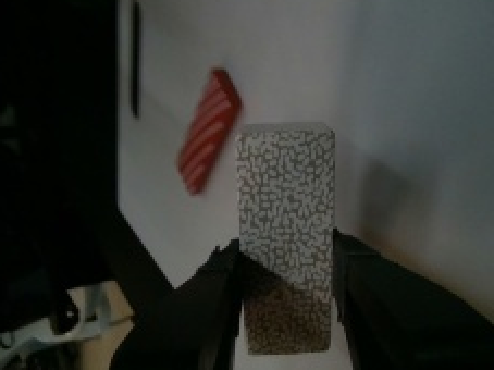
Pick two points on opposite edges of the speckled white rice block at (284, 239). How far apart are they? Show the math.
True size ≈ 3.4 cm
Edge pixels: (240, 239), (331, 239)
Size in pixels = 331 − 240 = 91 px
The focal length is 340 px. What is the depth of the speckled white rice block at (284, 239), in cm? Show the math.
Depth = focal length × true size / size in pixels = 340 × 3.4 / 91 = 12.7 cm
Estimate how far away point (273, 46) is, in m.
0.171
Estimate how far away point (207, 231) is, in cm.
24.7
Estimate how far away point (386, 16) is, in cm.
13.0
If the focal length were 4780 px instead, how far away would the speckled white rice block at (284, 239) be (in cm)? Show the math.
Depth = focal length × true size / size in pixels = 4780 × 3.4 / 91 = 178.6 cm
